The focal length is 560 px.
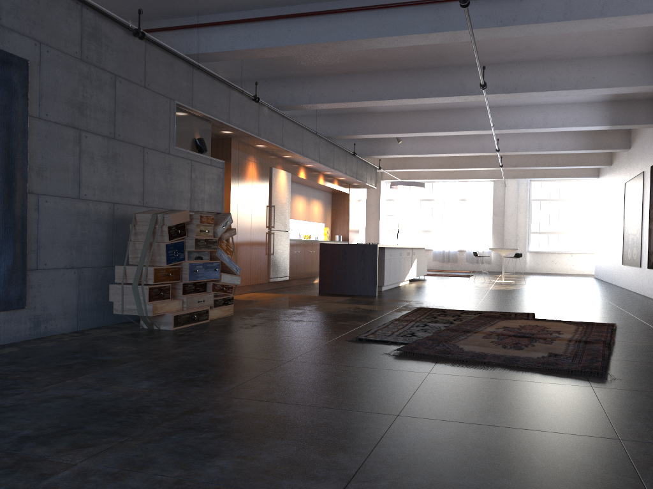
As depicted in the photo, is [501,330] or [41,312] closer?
[41,312]

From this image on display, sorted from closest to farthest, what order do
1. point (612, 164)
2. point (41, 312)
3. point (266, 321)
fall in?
point (41, 312) < point (266, 321) < point (612, 164)

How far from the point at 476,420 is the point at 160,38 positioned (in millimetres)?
6965

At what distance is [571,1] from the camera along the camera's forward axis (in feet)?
20.5

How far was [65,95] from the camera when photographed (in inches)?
215

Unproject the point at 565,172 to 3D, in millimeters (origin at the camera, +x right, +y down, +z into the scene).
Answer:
(7543, -2946, 19782)

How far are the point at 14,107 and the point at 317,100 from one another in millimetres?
5971

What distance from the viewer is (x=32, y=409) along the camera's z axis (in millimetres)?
3027

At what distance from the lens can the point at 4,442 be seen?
253 cm

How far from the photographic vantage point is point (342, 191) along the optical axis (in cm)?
1570

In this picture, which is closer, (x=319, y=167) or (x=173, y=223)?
(x=173, y=223)

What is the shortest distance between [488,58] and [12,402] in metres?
8.19

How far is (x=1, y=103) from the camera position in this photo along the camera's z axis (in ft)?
15.6

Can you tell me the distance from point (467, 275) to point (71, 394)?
16862 mm

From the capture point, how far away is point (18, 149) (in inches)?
194

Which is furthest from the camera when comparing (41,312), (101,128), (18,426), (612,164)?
(612,164)

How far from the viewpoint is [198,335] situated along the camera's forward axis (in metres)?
5.59

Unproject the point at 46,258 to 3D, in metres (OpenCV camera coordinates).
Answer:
(-2.85, 0.01, 5.31)

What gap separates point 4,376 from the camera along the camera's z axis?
3740 millimetres

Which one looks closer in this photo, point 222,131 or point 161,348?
point 161,348

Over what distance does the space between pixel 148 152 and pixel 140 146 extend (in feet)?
0.49

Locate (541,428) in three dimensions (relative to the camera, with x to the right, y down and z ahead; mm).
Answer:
(979, 881, 2899)

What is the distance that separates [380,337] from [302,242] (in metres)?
7.56
